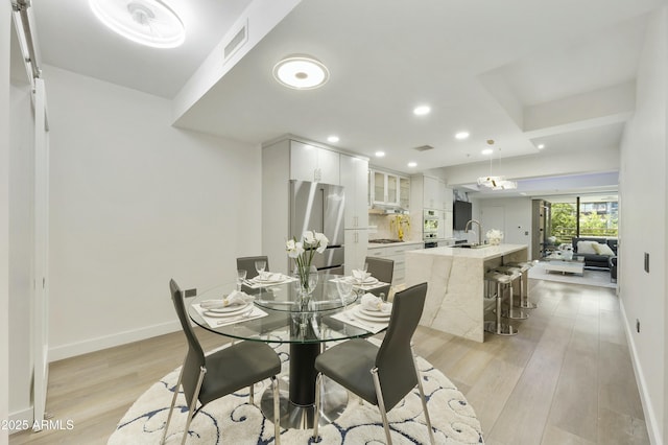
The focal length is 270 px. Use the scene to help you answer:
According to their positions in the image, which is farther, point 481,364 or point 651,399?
point 481,364

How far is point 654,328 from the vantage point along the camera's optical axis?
1653mm

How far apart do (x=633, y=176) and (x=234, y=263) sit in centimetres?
456

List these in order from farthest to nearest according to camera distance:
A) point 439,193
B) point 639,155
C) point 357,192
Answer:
point 439,193 → point 357,192 → point 639,155

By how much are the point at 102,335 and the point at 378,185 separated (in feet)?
15.3

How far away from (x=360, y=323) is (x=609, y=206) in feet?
39.4

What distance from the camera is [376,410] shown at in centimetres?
182

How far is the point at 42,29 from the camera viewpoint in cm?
205

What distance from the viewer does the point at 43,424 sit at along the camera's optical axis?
1.74 metres

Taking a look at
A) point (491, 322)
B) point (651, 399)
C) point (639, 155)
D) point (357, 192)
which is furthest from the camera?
point (357, 192)

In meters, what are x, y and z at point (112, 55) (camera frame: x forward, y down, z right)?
(2.36, -1.43, -1.91)

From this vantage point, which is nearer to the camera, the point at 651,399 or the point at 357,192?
the point at 651,399

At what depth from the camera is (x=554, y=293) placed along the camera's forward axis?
499 cm

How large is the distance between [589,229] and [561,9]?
11233mm

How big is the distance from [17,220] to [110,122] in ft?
5.33

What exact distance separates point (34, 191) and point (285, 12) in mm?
1918

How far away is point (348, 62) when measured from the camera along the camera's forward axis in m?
1.99

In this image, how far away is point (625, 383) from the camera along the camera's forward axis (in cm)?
218

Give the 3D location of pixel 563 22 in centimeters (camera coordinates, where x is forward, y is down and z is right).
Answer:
(163, -119, 136)

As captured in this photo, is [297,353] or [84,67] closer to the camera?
[297,353]

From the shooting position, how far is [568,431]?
5.50 ft

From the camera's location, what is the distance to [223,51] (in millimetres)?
2111

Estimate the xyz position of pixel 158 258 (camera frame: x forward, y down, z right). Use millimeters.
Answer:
(3160, 415, -2027)
